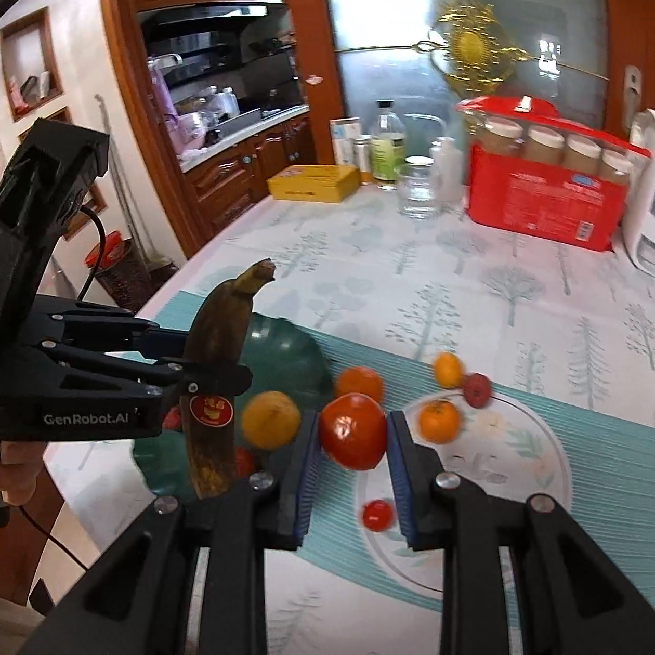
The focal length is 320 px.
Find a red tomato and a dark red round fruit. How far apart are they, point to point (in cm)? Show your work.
Red tomato: at (352, 423), depth ≈ 11.4 cm
Dark red round fruit: at (378, 515), depth ≈ 22.1 cm
Offset in the image plane ≈ 11.0 cm
Depth offset = 22.1 - 11.4 = 10.7 cm
Straight-line distance = √(offset in the image plane² + depth offset²) = √(11.0² + 10.7²) = 15.3 cm
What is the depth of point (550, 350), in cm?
32.4
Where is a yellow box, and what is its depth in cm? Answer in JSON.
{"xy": [298, 182], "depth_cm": 61.1}
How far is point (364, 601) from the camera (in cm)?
18.9
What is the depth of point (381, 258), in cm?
46.5
